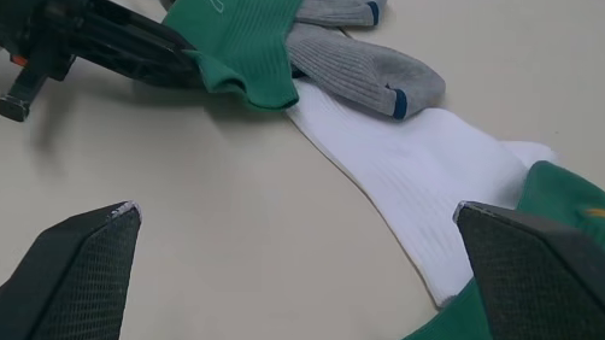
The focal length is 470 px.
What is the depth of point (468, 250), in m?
0.099
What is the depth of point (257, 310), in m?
0.191
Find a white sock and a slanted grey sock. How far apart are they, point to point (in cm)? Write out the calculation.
White sock: pixel (421, 164), depth ≈ 26.2 cm
Slanted grey sock: pixel (370, 74), depth ≈ 28.9 cm
Difference across the image ≈ 6.0 cm
Depth difference = 28.9 - 26.2 = 2.7 cm
Distance = sqrt(difference across the image^2 + depth difference^2) = sqrt(6.0^2 + 2.7^2) = 6.6 cm
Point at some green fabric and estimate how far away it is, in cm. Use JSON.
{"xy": [239, 4], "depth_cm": 30.7}
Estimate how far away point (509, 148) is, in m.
0.282
